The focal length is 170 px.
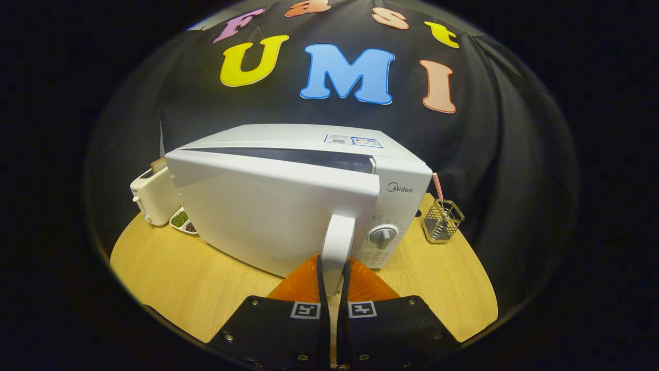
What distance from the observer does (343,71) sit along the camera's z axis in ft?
1.503

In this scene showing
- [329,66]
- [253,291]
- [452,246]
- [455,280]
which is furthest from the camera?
[329,66]

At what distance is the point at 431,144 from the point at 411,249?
0.478m

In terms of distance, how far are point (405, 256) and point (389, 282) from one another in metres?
0.090

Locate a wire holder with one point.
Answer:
(441, 220)

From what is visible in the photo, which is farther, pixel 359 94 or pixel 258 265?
pixel 359 94

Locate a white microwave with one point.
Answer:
[288,170]

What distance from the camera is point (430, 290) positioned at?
9.69 inches

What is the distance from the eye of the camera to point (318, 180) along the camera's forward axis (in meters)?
0.110

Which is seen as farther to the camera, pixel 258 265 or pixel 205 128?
pixel 205 128

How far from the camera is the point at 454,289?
23.5cm

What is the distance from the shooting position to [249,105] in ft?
1.726

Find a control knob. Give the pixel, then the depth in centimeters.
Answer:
(381, 235), 21.5 centimeters

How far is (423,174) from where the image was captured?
0.539 ft

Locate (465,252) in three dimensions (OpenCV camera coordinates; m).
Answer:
(0.370, 0.195, 0.335)

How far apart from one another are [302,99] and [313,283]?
63.3 centimetres

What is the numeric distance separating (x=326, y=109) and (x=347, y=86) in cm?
12.9

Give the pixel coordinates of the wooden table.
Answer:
[180, 278]

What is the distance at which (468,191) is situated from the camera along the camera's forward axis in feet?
1.874

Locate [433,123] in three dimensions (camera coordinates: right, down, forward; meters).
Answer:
(0.390, -0.308, 0.529)

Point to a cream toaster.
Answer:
(153, 195)

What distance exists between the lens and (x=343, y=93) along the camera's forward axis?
50.5 centimetres
